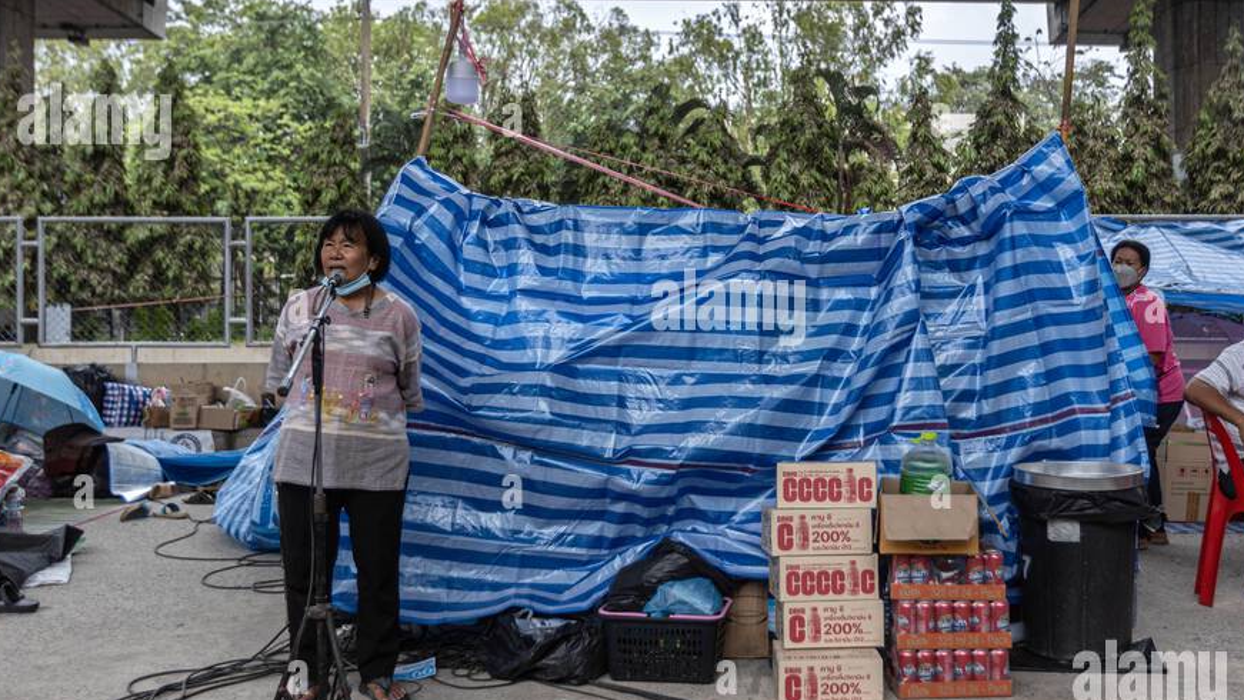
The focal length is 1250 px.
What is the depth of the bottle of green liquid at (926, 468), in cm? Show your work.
Edge pixels: (926, 431), (926, 495)
Real span ≈ 27.6 cm
Span in the image = 495 − 431 = 64 px
Distance from the camera = focal length × real span ÷ span in the image = 1250 × 27.6 ÷ 64 = 539.1 cm
